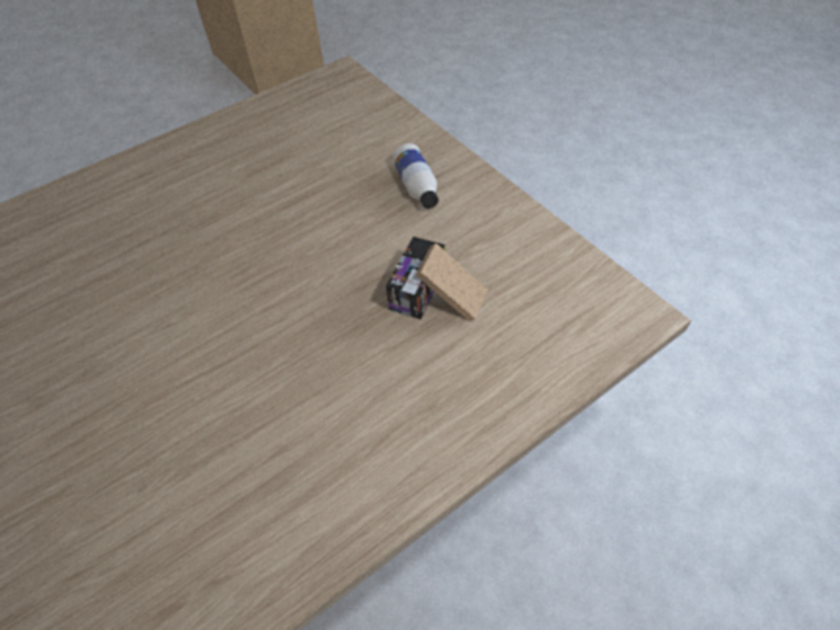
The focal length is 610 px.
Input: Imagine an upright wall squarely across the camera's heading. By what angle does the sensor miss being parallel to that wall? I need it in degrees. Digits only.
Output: 53
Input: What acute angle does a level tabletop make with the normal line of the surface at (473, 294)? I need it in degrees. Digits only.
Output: 49
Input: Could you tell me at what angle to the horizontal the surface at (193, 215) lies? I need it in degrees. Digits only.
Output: 0
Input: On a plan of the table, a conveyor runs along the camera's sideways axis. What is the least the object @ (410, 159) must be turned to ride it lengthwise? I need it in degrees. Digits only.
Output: 71
